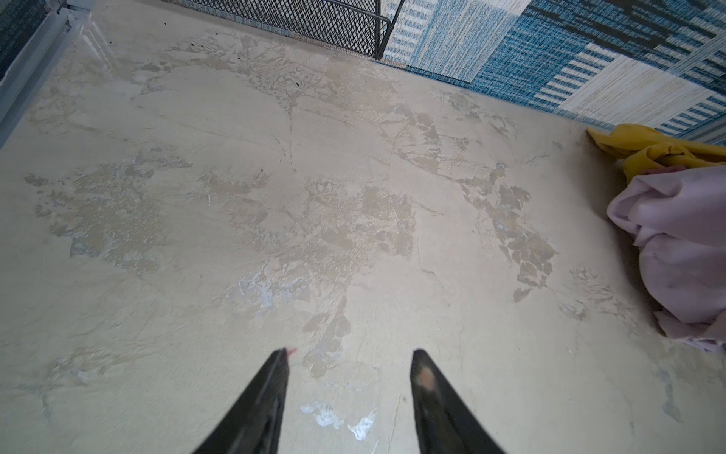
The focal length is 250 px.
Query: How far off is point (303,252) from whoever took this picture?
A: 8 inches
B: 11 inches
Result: B
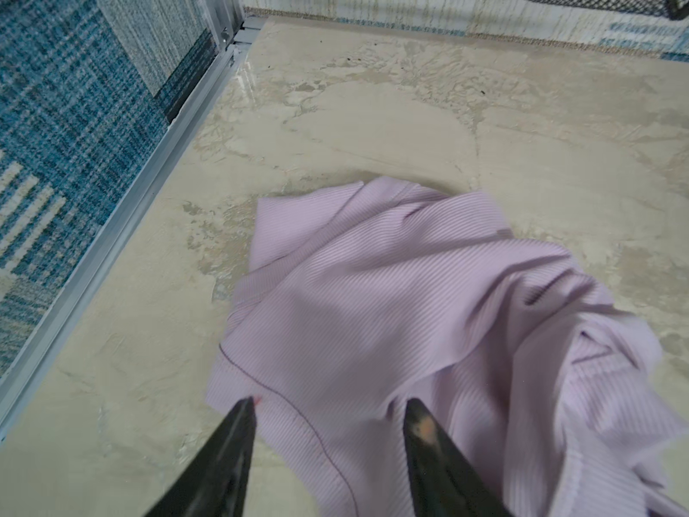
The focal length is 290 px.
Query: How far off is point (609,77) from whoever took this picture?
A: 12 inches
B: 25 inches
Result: A
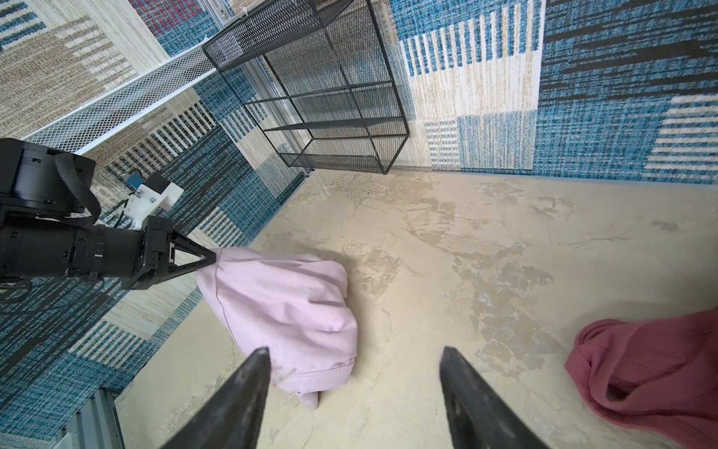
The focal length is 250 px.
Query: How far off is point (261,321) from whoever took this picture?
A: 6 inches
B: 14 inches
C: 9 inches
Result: B
